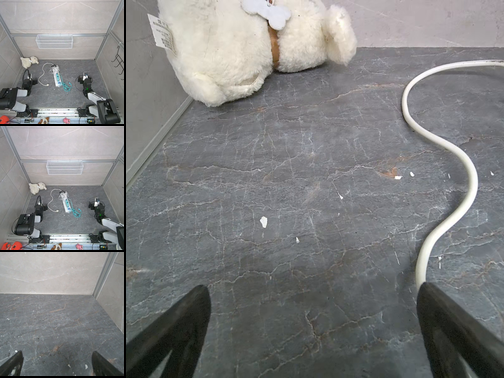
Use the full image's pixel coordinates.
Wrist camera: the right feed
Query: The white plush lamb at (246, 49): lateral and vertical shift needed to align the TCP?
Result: Go 2.9 inches to the left and 4.0 inches up.
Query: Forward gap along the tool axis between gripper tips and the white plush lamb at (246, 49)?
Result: 8.7 inches.
